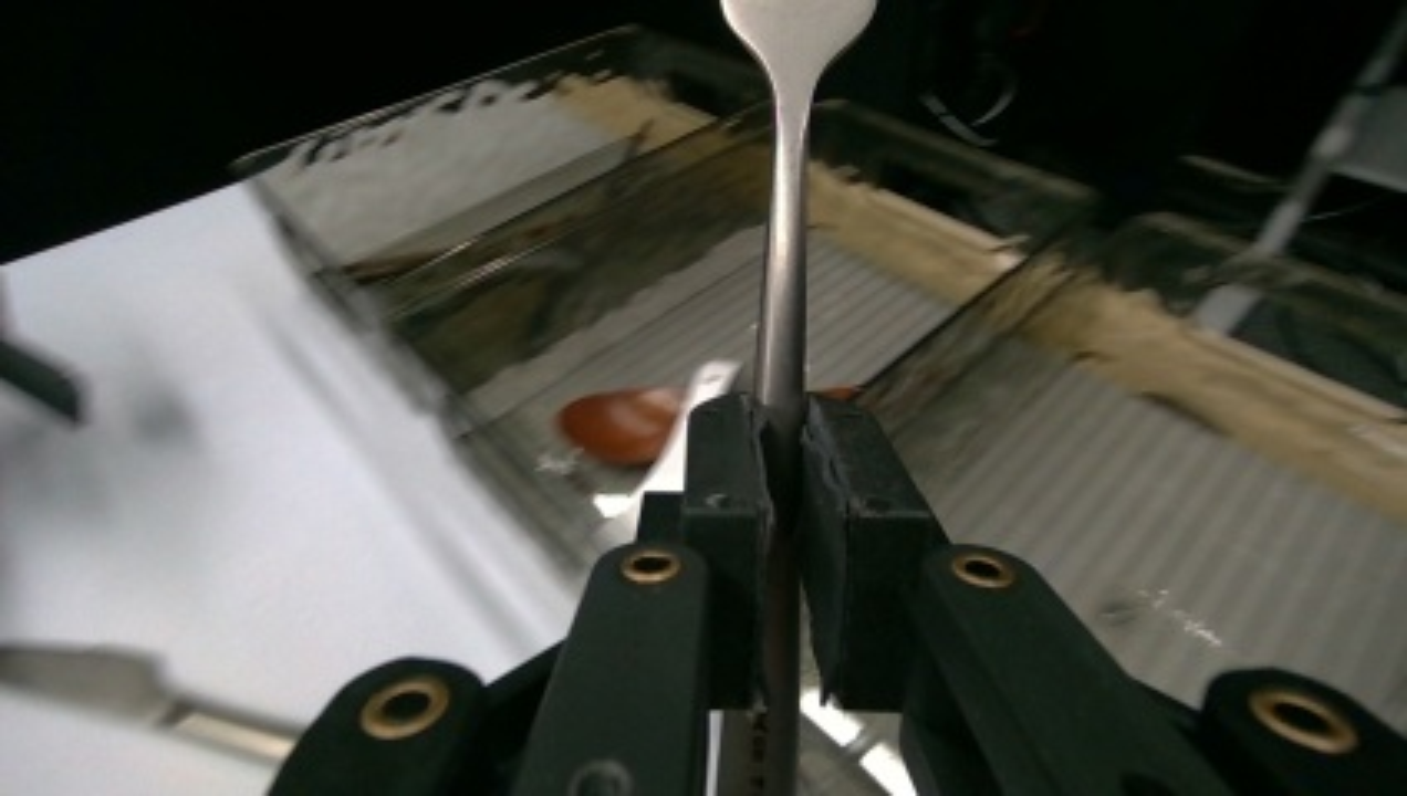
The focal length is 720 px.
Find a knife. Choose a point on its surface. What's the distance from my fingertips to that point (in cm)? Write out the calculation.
Where the fingertips would meet: pixel (759, 440), depth ≈ 11.2 cm
Knife: pixel (101, 678), depth ≈ 25.5 cm
Ahead = object depth - fingertip depth = 25.5 - 11.2 = 14.3 cm
Right of the fingertips ≈ -22.3 cm
Down from the fingertips ≈ 9.3 cm
Distance = sqrt(ahead^2 + right^2 + down^2) = sqrt(14.3^2 + (-22.3)^2 + 9.3^2) = 28.1 cm
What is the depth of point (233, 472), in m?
0.322
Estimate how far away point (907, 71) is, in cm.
126.9
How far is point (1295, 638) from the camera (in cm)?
24.4
